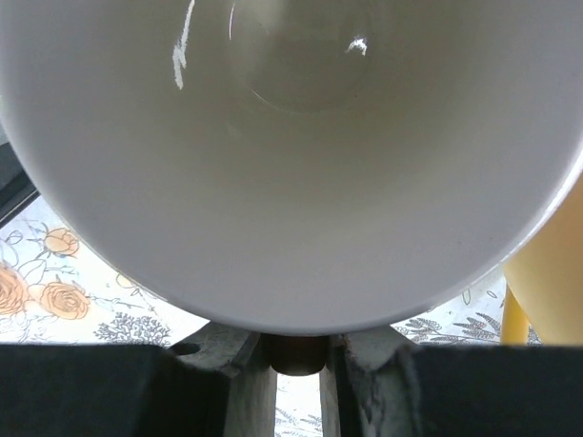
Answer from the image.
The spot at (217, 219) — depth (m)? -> ~0.085 meters
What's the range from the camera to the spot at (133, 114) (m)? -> ~0.079 meters
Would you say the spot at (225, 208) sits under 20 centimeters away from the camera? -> Yes
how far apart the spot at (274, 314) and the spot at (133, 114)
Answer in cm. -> ~4.6 centimeters
